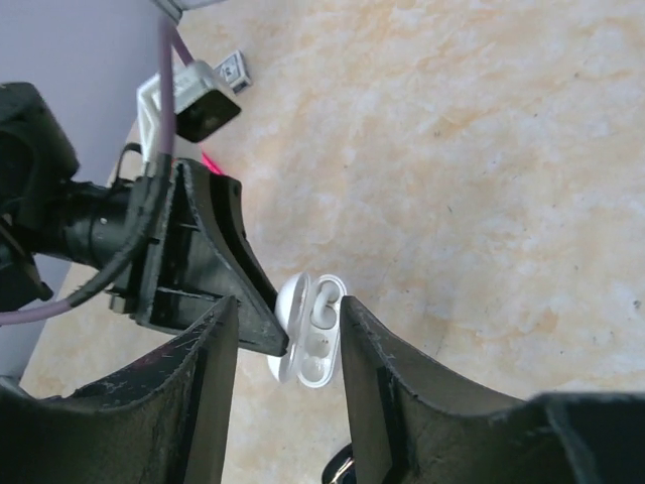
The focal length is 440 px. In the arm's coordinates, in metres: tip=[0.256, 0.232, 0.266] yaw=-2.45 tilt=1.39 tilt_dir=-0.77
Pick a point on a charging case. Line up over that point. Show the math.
Charging case: at (307, 308)
Going straight down, the gripper lands at: (460, 400)
Gap right in the image ≈ -0.044 m
Gap up in the image ≈ 0.035 m
Image right, in the arm's axes = (cos(yaw), sin(yaw)) = (cos(-2.45), sin(-2.45)) = (-0.770, -0.638)
Image up, in the arm's axes = (-sin(yaw), cos(yaw)) = (0.638, -0.770)
Move = gap right × image right + gap up × image up = -0.044 × (-0.770, -0.638) + 0.035 × (0.638, -0.770) = (0.056, 0.001) m
Target = tip + move = (0.256, 0.232) + (0.056, 0.001) = (0.312, 0.233) m
Distance to move = √(0.056² + 0.001²) = 0.056 m
Lined up already (within 0.02 m)? 0.056 ≥ 0.02, so no
